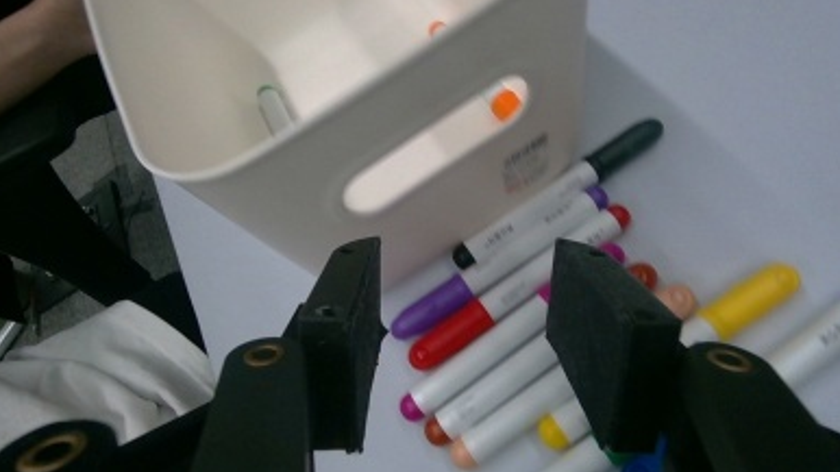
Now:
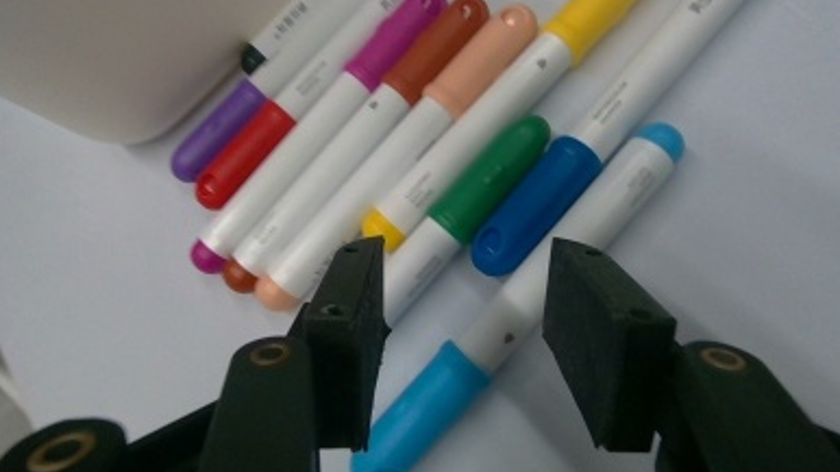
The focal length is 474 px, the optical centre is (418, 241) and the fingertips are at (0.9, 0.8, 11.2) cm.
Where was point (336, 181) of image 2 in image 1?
[521, 382]
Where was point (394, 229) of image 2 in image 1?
[564, 436]
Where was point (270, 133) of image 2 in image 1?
[474, 325]
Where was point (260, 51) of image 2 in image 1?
[471, 253]
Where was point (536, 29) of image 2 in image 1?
[693, 310]
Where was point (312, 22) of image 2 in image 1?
[516, 244]
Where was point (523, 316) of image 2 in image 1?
out of view
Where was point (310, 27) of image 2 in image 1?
[514, 247]
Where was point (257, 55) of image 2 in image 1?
[468, 255]
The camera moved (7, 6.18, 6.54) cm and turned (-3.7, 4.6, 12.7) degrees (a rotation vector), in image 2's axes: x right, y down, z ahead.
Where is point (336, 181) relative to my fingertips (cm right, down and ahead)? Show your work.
Match in image 1: (521, 382)
Lens distortion: small
Without the rotation = (521, 382) rotated by (3.7, -4.6, -12.7) degrees = (505, 327)
Shift in x = 505 - 336 = 169 px
Pixels from centre = 505 - 418 = 87 px
Depth = (focal length * move right - pixels from centre * move ahead) / shift = (474 * 7 - 87 * 6.54) / 169 = (3318 - 568.98) / 169 = 2749.02 / 169 = 16.3 cm
Right of the camera = (x - centre x) * depth / focal length = (336 - 418) * 16.3 / 474 = -2.8 cm
Down from the camera = (y - centre y) * depth / focal length = (181 - 241) * 16.3 / 474 = -2.1 cm
From the fingertips = (right, down, depth) - fingertips = (-2.8, -2.1, 16.3) - (0.9, 0.8, 11.2) = (-3.7, -2.9, 5.1) cm
If I closed now, would that point be between the fingertips? no
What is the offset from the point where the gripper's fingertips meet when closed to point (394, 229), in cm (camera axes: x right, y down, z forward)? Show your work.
Match in image 1: (564, 436)
Lens distortion: small
Without the rotation = (564, 436) rotated by (3.7, -4.6, -12.7) degrees = (555, 366)
Shift in x = 555 - 394 = 161 px
Pixels from centre = 555 - 418 = 137 px
Depth = (focal length * move right - pixels from centre * move ahead) / shift = (474 * 7 - 137 * 6.54) / 161 = (3318 - 895.98) / 161 = 2422.02 / 161 = 15.0 cm
Right of the camera = (x - centre x) * depth / focal length = (394 - 418) * 15.0 / 474 = -0.8 cm
Down from the camera = (y - centre y) * depth / focal length = (229 - 241) * 15.0 / 474 = -0.4 cm
From the fingertips = (right, down, depth) - fingertips = (-0.8, -0.4, 15.0) - (0.9, 0.8, 11.2) = (-1.7, -1.2, 3.8) cm
If I closed now, would that point be between the fingertips? no
